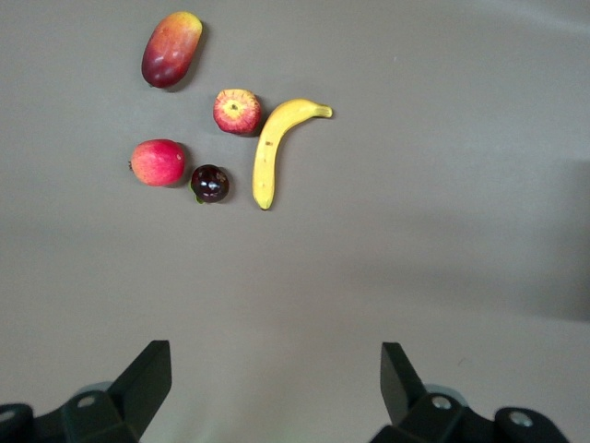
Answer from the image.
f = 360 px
<question>Sweeping left in the camera image, does the gripper travel toward or away from the apple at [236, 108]?</question>
<answer>toward</answer>
<question>From the wrist camera's view, if the gripper slides left, is it moving away from or toward the apple?</question>
<answer>toward</answer>
